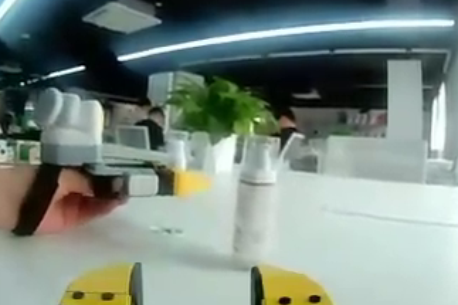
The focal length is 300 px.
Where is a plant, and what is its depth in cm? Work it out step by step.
Location: (220, 108)
Edge pixels: (177, 119), (258, 97)
Apparent size = √((258 − 177)² + (119 − 97)²) = 84 px
True size ≈ 27.5 cm
Depth = focal length × true size / apparent size = 300 × 27.5 / 84 = 98.2 cm
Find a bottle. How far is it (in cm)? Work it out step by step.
Location: (255, 200)
Edge pixels: (236, 200), (277, 202)
Apparent size = √((277 − 236)² + (202 − 200)²) = 41 px
True size ≈ 3.7 cm
Depth = focal length × true size / apparent size = 300 × 3.7 / 41 = 27.1 cm
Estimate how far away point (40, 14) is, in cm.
388.5
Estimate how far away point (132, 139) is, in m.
3.420
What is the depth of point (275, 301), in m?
0.079
